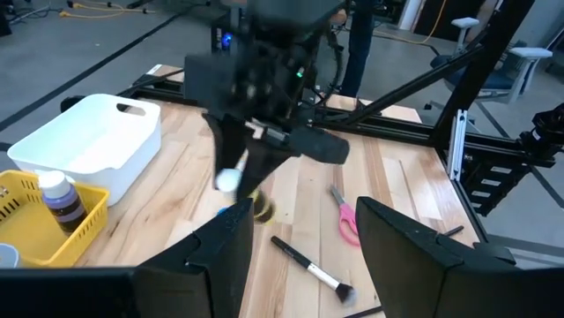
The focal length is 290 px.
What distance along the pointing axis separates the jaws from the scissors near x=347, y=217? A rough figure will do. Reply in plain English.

In the pointing direction, the distance still to close between the jaws and the scissors near x=347, y=217 is 32 centimetres.

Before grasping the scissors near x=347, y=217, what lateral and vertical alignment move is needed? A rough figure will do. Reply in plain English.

You point straight at the scissors near x=347, y=217 after moving 9 centimetres right and 19 centimetres down.

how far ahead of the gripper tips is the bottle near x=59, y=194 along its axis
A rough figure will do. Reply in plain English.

The forward offset of the bottle near x=59, y=194 from the gripper's fingertips along the gripper's pointing direction is 21 centimetres.

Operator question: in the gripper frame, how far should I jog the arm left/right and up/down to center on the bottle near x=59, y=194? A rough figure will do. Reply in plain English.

To center the bottle near x=59, y=194 on the tool axis, the gripper moves 28 centimetres left and 10 centimetres down.

